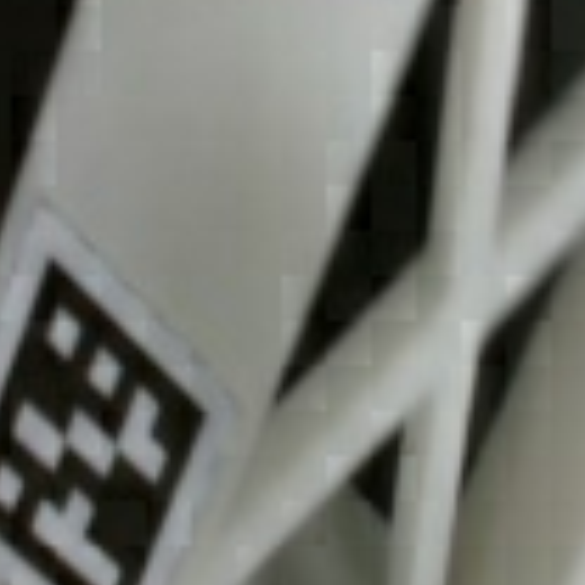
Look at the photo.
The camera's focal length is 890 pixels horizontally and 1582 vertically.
Between point (390, 255) and point (143, 379), the one more in the foreground is point (143, 379).
From the viewpoint of this photo, point (47, 182) is 9.4 cm away.
Depth-wise, point (2, 104) exceeds point (98, 537) by 9.0 cm.
Seen from the camera, point (379, 104) lies at a depth of 9.5 cm.
The direct distance between point (47, 182) and point (379, 104) works out to 3.5 cm.
The estimated distance from point (19, 329) to point (143, 379) is 1.3 cm.
Point (19, 329) appears at a camera distance of 9.7 cm.
